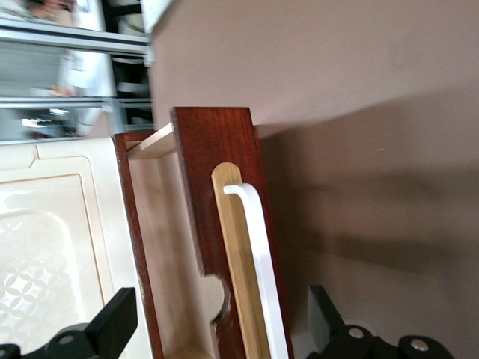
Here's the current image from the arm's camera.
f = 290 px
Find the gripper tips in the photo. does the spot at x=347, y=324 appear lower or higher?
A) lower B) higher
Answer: A) lower
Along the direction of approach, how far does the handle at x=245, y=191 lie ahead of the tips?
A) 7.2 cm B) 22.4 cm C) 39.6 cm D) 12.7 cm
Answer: A) 7.2 cm
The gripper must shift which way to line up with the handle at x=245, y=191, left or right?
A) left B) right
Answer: B) right
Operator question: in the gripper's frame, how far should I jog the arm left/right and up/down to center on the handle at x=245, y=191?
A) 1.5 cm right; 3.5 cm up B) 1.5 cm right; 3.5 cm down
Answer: A) 1.5 cm right; 3.5 cm up
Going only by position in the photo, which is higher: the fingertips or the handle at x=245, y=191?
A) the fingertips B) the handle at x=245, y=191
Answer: B) the handle at x=245, y=191
